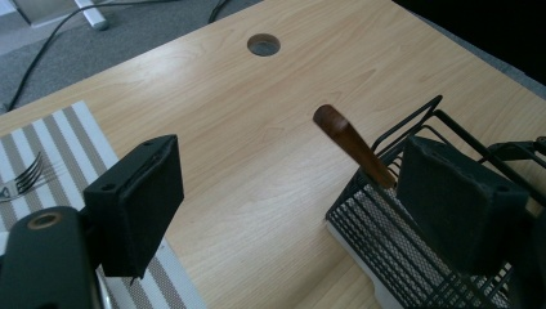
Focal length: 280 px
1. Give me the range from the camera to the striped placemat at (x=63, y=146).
Approx. 31.8cm.
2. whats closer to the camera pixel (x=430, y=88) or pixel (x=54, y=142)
Pixel (x=54, y=142).
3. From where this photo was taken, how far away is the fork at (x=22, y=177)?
Approx. 29.5cm.
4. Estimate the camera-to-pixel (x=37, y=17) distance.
Approx. 133.8cm.
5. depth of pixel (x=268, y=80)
Approx. 38.1cm.
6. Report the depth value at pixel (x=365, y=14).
Approx. 45.9cm.
